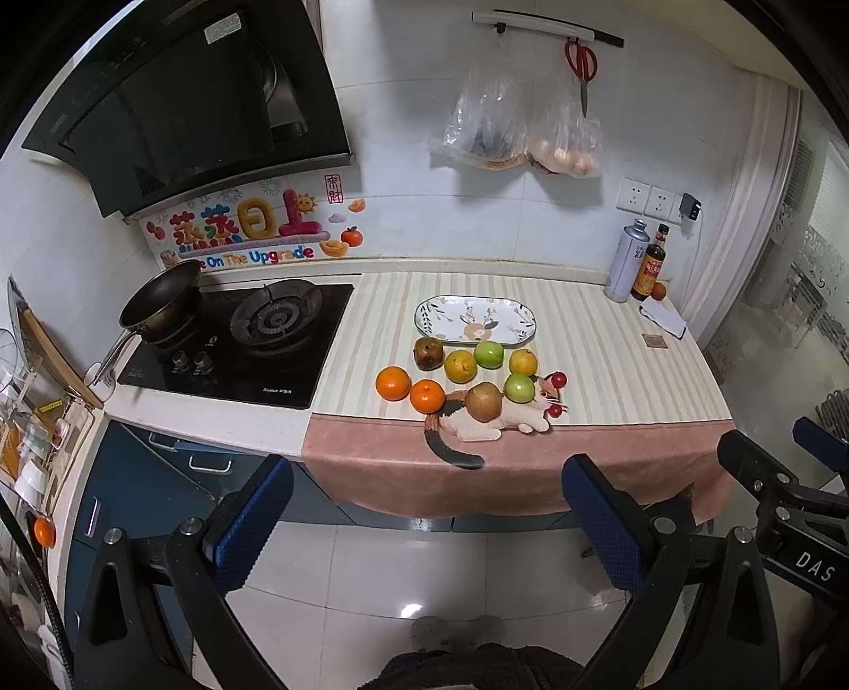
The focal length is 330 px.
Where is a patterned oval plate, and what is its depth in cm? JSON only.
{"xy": [458, 319], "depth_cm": 75.6}
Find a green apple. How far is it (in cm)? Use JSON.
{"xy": [487, 353], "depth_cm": 63.6}
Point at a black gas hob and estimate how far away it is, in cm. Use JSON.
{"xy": [205, 362], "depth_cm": 64.8}
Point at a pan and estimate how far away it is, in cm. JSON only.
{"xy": [157, 303], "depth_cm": 76.6}
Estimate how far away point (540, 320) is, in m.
0.763
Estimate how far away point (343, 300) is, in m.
0.827
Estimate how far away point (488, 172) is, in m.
0.672
